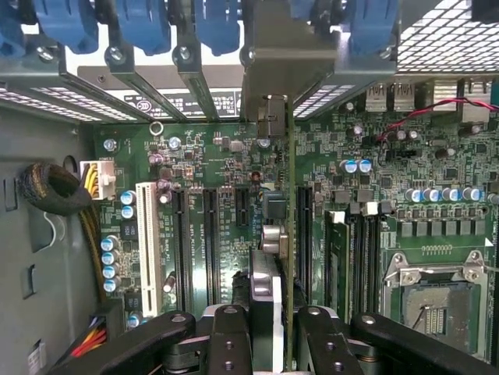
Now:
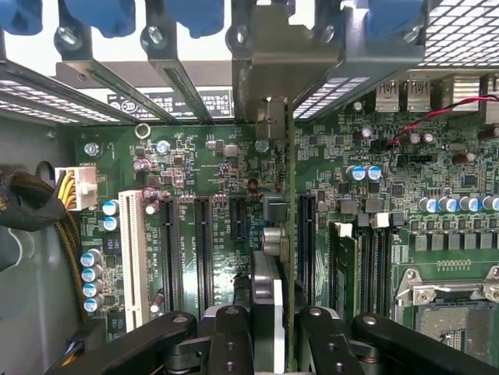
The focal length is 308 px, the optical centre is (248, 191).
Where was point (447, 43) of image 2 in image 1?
[423, 53]
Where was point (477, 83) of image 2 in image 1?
[455, 86]
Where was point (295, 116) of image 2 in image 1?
[294, 115]
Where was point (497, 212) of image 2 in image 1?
[475, 202]
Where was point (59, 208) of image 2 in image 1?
[86, 197]
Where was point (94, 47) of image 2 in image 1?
[135, 61]
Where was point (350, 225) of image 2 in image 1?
[343, 213]
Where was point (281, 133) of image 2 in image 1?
[281, 131]
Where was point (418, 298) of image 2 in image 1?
[404, 280]
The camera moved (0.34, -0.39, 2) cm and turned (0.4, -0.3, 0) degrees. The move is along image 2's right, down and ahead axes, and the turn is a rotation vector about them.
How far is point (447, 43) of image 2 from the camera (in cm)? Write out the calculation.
In image 1: (423, 53)
Lens distortion: small
Corrected for the turn = (423, 53) rotated by (-0.4, 0.3, 0) degrees = (425, 55)
Parallax in x = 425 - 447 = -22 px
Pixels from centre = 425 - 248 = 177 px
Depth = (focal length * move right - pixels from centre * move ahead) / parallax = (308 * 0.34 - 177 * 2) / (-22) = (104.72 - 354) / (-22) = -249.28 / (-22) = 11.3 cm
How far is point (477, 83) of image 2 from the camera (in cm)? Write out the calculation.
In image 1: (455, 86)
Lens distortion: small
Corrected for the turn = (455, 86) rotated by (-0.4, 0.3, 0) degrees = (457, 88)
Parallax in x = 457 - 477 = -20 px
Pixels from centre = 457 - 248 = 209 px
Depth = (focal length * move right - pixels from centre * move ahead) / parallax = (308 * 0.34 - 209 * 2) / (-20) = (104.72 - 418) / (-20) = -313.28 / (-20) = 15.7 cm
